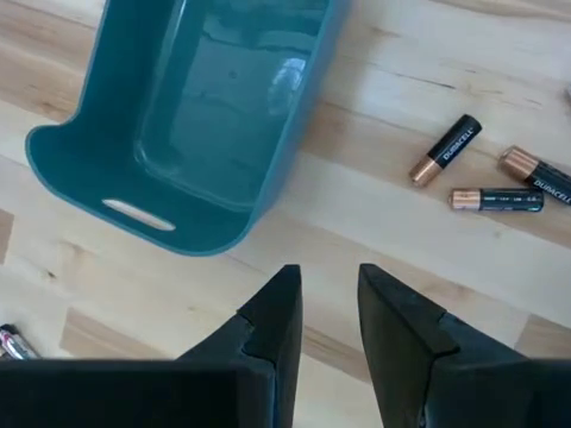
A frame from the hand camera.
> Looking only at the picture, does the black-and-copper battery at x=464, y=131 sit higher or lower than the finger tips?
Higher.
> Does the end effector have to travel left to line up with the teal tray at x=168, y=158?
Yes.
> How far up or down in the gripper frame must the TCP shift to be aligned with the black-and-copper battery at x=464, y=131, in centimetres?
up by 2.4
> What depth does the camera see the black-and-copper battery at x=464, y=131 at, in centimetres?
22.1
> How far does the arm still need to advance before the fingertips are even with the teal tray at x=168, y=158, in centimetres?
17.8
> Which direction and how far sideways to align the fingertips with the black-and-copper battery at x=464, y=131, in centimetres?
right by 9.0
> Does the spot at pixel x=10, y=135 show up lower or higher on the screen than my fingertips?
Higher.
